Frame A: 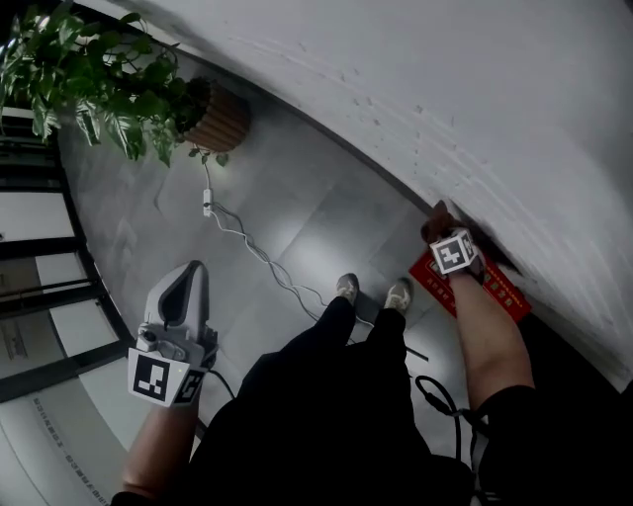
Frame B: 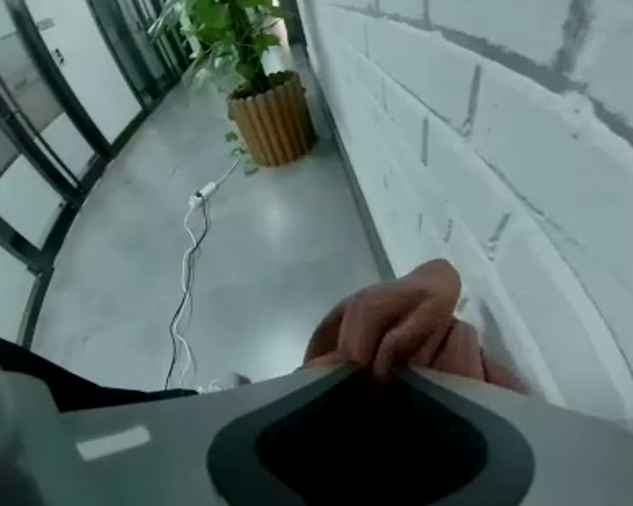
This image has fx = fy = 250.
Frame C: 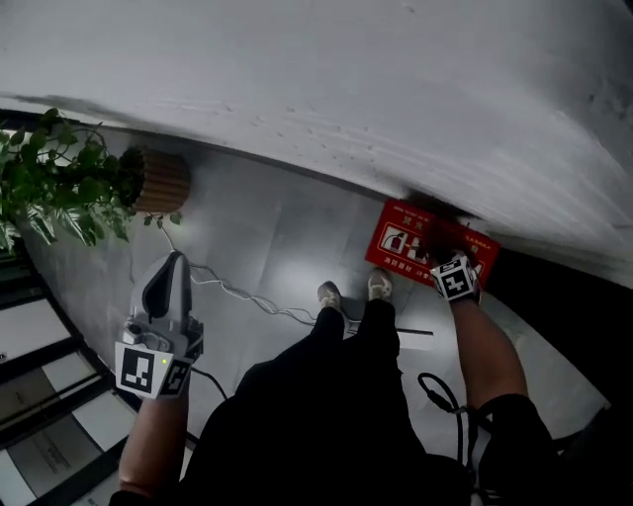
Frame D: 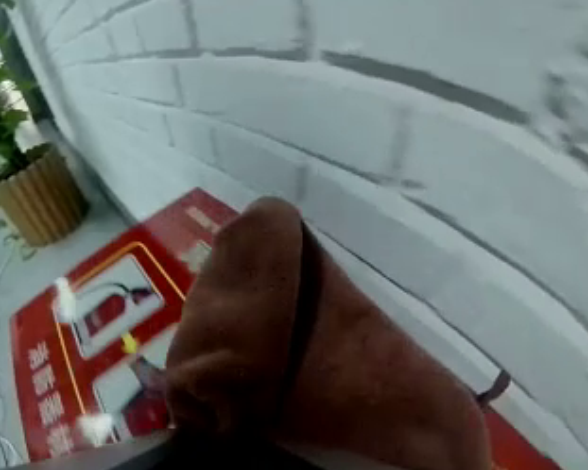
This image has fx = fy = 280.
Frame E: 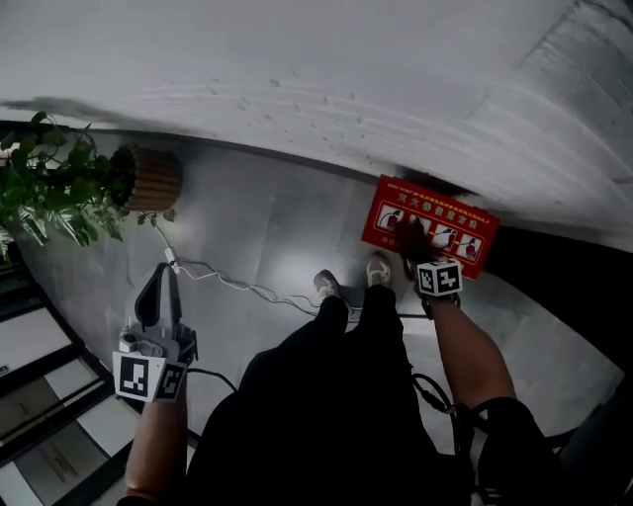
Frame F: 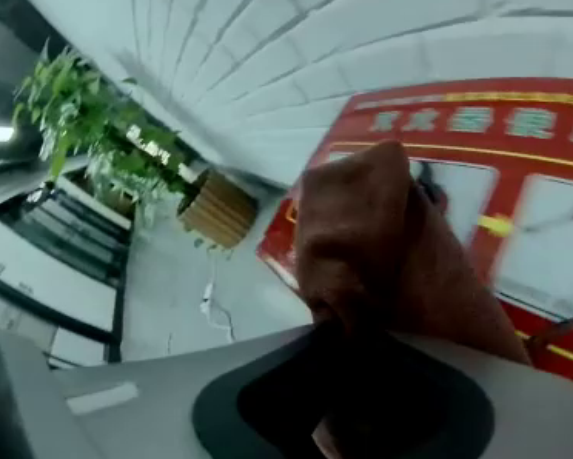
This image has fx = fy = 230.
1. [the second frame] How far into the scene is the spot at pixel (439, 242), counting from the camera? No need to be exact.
The depth is 23 centimetres.
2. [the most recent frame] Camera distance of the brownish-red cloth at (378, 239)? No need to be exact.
The brownish-red cloth at (378, 239) sits about 10 centimetres away.
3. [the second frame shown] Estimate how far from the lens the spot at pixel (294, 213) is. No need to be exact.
I'd estimate 106 centimetres.
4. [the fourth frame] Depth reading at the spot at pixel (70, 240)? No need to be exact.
About 106 centimetres from the camera.
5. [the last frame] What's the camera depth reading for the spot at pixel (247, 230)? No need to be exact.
It's about 147 centimetres away.
